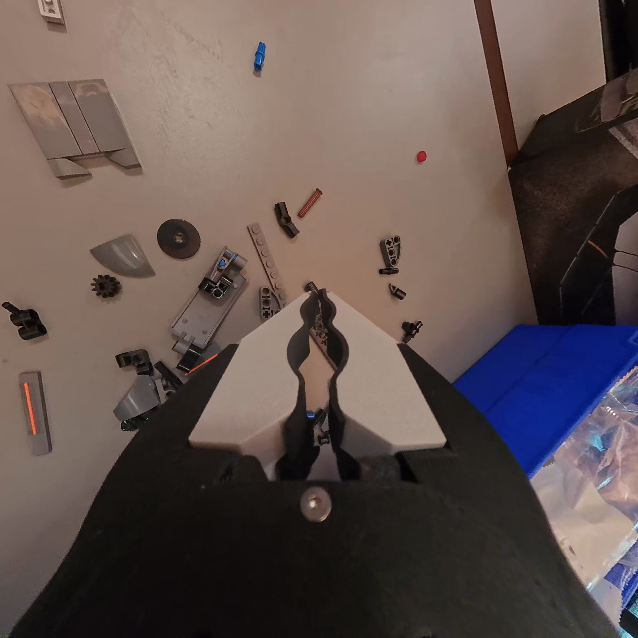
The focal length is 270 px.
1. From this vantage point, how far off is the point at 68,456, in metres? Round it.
0.16 m
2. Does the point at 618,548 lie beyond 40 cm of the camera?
no
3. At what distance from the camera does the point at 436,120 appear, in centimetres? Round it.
23 cm
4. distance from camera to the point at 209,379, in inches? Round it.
3 in
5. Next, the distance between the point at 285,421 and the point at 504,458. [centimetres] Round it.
5 cm
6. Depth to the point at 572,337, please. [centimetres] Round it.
23 cm
